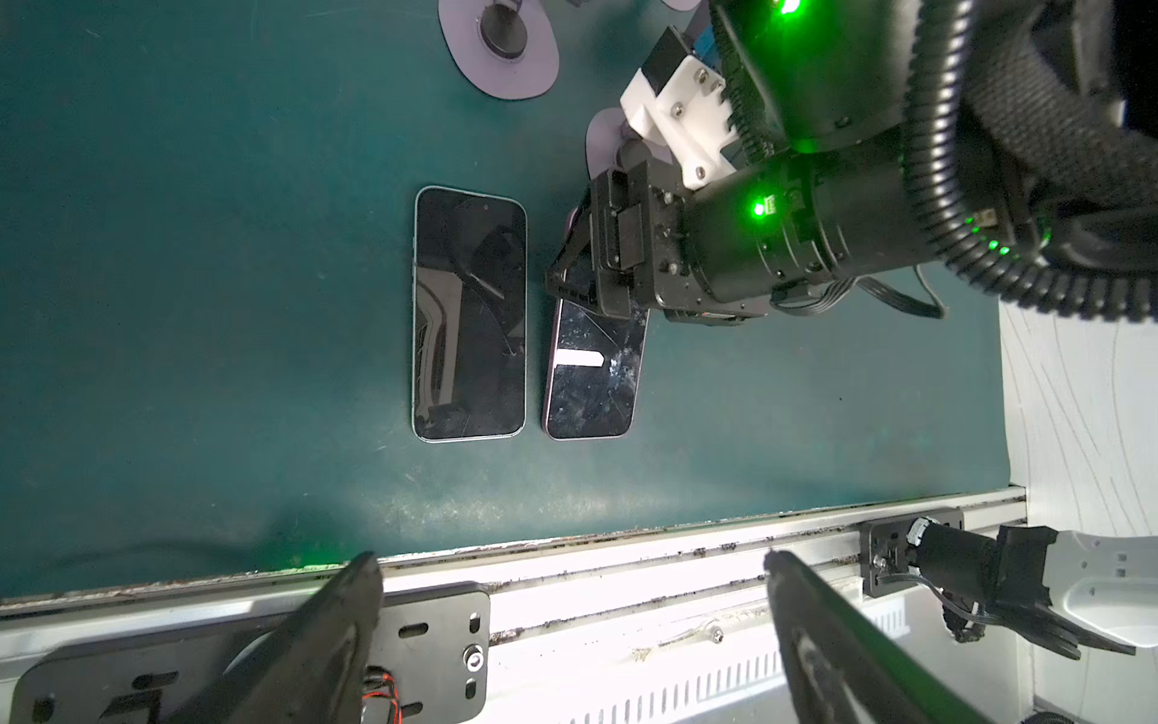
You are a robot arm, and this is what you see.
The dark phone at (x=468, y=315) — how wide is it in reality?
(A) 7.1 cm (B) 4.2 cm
A

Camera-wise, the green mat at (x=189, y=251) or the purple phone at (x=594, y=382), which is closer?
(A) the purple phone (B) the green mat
B

